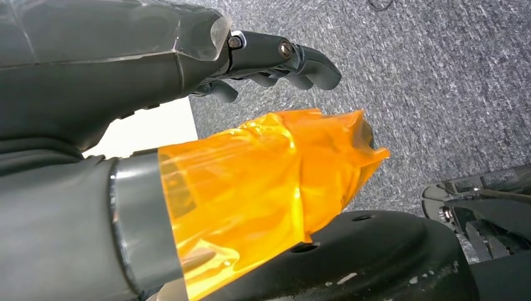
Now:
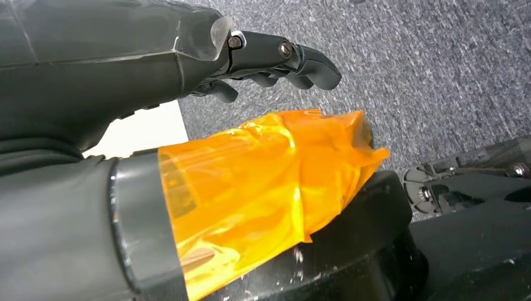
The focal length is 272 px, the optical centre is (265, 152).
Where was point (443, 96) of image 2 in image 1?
[467, 111]
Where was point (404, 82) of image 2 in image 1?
[425, 95]
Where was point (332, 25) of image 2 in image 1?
[351, 33]
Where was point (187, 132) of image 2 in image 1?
[198, 135]
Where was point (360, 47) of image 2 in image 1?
[380, 57]
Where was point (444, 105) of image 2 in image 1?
[469, 121]
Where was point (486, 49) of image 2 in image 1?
[518, 63]
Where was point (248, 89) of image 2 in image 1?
[261, 95]
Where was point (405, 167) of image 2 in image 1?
[424, 183]
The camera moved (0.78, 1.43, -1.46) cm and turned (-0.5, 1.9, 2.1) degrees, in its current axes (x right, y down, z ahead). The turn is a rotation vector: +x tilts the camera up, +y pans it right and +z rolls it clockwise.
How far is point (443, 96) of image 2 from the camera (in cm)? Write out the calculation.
Match in image 1: (467, 111)
Lens distortion: small
Without the rotation = (467, 111) rotated by (0.5, -1.9, -2.1) degrees = (452, 103)
Shift in x = 452 - 443 = 9 px, too small to triangulate
Estimated depth ≈ 48.5 cm
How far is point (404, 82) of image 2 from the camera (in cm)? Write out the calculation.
Match in image 1: (425, 95)
Lens distortion: small
Without the rotation = (425, 95) rotated by (0.5, -1.9, -2.1) degrees = (411, 88)
Shift in x = 411 - 404 = 7 px, too small to triangulate
Estimated depth ≈ 53.1 cm
